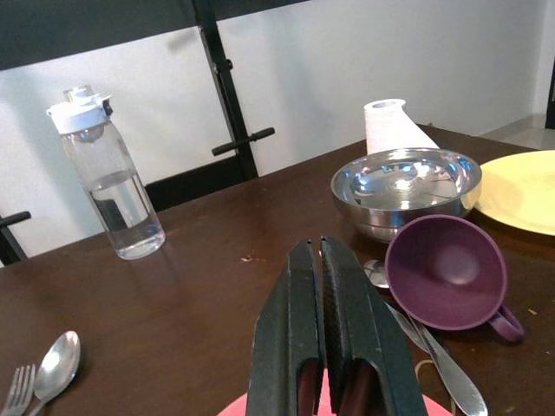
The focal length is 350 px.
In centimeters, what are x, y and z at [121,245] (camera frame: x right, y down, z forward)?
(-22.0, 6.4, 49.3)

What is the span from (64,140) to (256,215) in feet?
0.896

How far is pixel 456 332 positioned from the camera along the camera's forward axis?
281mm

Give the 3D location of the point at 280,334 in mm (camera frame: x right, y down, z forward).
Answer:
(0, 27, 70)

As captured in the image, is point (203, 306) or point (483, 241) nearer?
point (483, 241)

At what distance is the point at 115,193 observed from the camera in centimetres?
46.3

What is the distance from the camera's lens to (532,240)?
359 millimetres

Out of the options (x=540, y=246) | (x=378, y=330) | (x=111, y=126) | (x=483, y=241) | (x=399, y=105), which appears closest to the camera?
(x=378, y=330)

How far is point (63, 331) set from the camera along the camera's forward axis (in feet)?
1.281

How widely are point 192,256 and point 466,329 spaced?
13.10 inches

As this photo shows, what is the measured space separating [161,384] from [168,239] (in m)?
0.262

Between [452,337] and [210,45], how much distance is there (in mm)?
1132

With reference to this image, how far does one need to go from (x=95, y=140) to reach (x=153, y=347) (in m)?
0.261

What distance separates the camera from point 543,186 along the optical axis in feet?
1.430

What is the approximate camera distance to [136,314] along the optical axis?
393 mm

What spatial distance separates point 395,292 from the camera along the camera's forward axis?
0.296m

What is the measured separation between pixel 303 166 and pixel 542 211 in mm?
380

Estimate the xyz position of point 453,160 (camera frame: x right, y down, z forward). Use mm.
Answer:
(207, -46, 414)

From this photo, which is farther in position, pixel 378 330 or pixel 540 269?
pixel 540 269

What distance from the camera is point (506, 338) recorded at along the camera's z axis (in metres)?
0.259

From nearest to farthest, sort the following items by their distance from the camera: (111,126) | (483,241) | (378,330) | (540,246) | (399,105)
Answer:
(378,330), (483,241), (540,246), (111,126), (399,105)

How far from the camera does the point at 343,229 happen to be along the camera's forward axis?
0.453 metres
